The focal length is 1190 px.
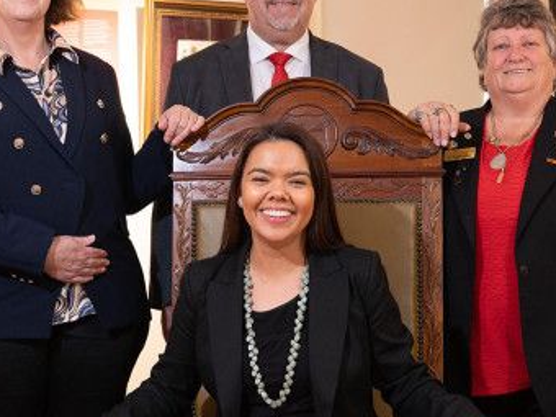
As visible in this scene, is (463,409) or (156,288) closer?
(463,409)

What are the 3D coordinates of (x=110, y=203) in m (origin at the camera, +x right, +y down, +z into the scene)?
(-0.39, -0.01, 2.74)

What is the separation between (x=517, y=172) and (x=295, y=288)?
607 millimetres

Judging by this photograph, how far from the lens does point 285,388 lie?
95.9 inches

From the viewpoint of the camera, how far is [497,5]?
9.13 ft

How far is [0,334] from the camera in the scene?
2.56 metres

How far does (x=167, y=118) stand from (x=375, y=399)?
813 mm

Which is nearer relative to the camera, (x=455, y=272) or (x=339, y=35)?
(x=455, y=272)

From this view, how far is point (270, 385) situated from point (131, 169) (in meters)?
0.73

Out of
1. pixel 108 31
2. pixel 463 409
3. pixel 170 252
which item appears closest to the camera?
pixel 463 409

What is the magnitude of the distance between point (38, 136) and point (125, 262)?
0.35m

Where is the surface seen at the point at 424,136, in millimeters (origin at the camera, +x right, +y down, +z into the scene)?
(340, -166, 2762)

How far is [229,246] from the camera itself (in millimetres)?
2599

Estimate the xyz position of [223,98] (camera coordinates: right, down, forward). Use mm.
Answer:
(-141, -281, 3080)

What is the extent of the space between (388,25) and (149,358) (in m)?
2.15

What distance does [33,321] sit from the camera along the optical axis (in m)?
2.57

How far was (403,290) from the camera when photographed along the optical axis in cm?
277

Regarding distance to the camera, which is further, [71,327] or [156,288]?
[156,288]

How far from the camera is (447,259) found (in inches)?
109

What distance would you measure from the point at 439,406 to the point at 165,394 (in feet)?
1.90

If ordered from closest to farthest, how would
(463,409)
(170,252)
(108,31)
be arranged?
(463,409)
(170,252)
(108,31)

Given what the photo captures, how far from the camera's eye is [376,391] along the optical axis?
2.76 m

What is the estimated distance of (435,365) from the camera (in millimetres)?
2706
